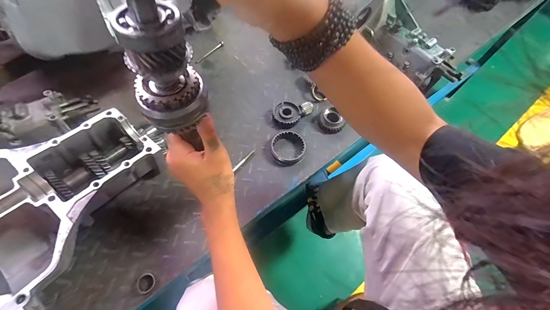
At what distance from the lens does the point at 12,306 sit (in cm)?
30.6

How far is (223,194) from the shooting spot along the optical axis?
344 millimetres

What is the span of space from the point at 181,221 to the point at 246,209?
129 millimetres

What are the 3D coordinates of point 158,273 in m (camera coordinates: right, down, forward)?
(-0.206, 0.209, 0.443)

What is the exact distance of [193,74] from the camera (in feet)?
0.822

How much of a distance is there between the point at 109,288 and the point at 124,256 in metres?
0.053

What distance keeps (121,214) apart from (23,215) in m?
0.169

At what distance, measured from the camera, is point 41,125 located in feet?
1.674

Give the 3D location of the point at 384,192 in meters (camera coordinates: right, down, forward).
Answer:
(0.225, 0.077, 0.516)

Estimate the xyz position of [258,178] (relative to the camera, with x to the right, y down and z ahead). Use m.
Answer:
(-0.035, 0.050, 0.546)

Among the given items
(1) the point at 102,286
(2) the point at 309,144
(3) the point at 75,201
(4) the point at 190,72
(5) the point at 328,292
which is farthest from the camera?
(5) the point at 328,292

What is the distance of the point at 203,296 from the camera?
16.36 inches

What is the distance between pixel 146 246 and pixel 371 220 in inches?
18.03

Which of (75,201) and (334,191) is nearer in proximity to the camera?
(75,201)

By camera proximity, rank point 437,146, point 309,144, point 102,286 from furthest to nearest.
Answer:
1. point 309,144
2. point 102,286
3. point 437,146

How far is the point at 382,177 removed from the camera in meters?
0.515

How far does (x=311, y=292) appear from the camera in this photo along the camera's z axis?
1.023m

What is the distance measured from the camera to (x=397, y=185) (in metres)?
0.493

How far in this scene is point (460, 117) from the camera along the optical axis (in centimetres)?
156.8

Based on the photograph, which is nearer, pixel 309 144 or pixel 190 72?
pixel 190 72

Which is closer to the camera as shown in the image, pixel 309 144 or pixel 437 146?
pixel 437 146

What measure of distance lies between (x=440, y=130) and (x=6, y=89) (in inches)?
36.34

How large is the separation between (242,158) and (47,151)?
342 mm
